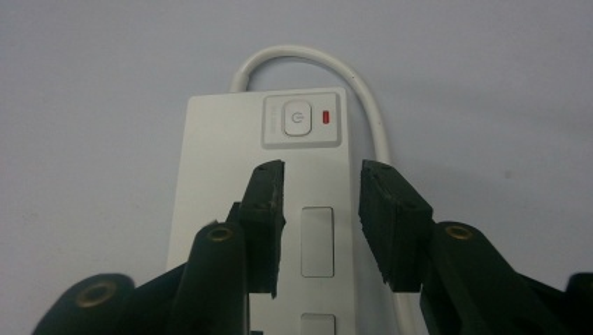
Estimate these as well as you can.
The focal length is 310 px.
Input: Planning a pinch grasp on the switch located at (297, 108): how wide is it? Use m.
Output: 0.014m
Input: What is the true 3D distance from the power strip located at (252, 129) to the switch located at (297, 108)?
A) 0.025m B) 0.059m C) 0.038m D) 0.091m
Output: A
Input: Could you estimate how far the power strip is from the camera?
A) 0.565m B) 0.153m C) 0.294m D) 0.080m
Output: B
